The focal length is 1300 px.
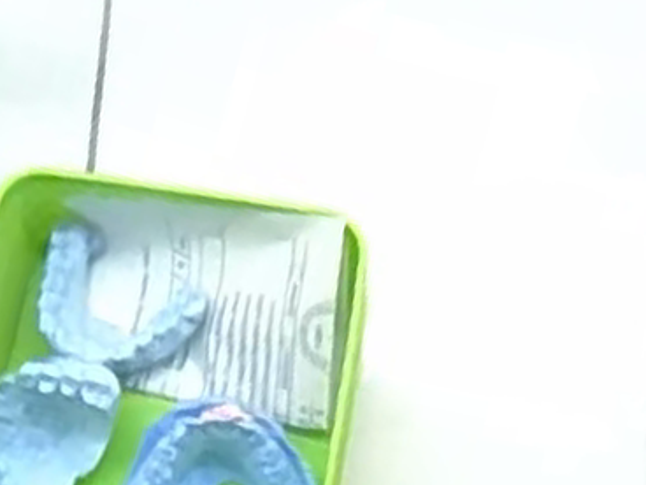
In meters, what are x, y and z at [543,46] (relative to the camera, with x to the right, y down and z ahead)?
(0.092, -0.082, 0.540)

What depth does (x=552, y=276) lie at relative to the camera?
0.508 m

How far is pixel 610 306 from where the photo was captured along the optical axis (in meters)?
0.498

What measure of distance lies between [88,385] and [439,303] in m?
0.143

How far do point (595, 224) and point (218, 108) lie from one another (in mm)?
160

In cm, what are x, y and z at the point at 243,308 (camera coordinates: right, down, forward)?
(-2.8, 2.3, 46.3)

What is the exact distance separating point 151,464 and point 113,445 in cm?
2.0

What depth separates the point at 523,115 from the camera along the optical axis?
534 mm

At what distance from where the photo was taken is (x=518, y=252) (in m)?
0.514

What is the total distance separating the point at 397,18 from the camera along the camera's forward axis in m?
0.547

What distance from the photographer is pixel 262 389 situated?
1.519 feet

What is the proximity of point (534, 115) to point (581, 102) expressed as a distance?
20mm

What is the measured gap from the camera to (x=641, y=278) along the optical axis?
1.632ft

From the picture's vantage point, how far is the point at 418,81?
1.773 ft

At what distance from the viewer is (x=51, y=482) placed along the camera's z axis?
0.455 meters

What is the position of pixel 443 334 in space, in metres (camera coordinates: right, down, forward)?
(0.046, 0.035, 0.501)
